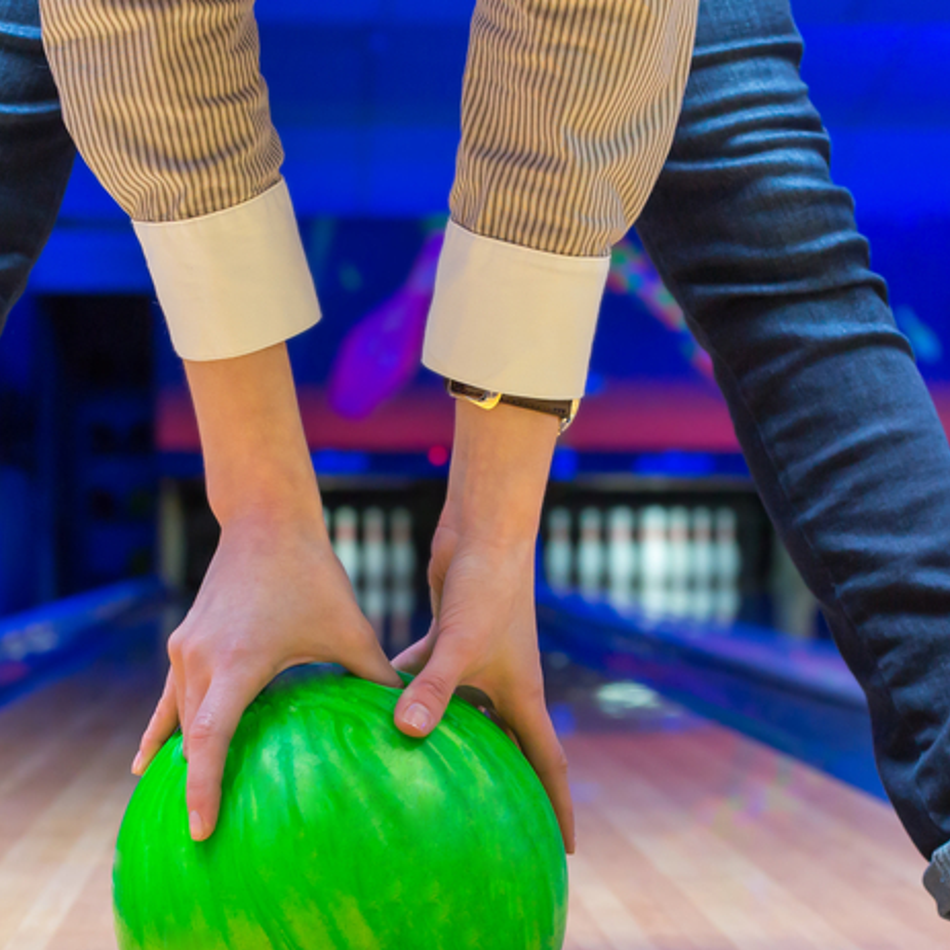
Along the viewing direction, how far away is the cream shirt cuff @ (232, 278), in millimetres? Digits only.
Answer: 1090
